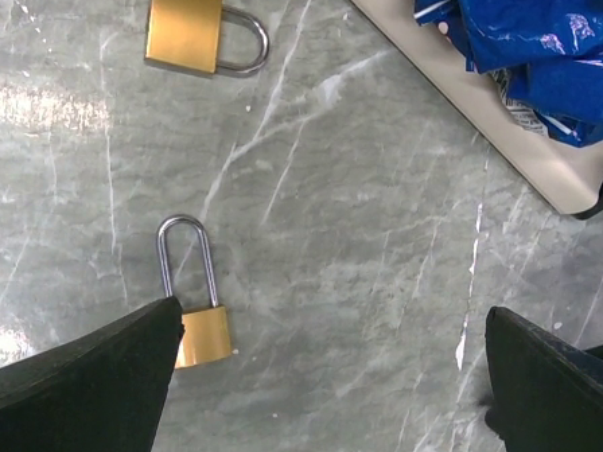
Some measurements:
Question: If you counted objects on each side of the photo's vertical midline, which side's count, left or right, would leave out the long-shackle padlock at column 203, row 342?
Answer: right

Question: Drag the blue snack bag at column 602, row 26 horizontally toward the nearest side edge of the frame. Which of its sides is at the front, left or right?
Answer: right

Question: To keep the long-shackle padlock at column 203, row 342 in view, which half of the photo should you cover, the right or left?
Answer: right

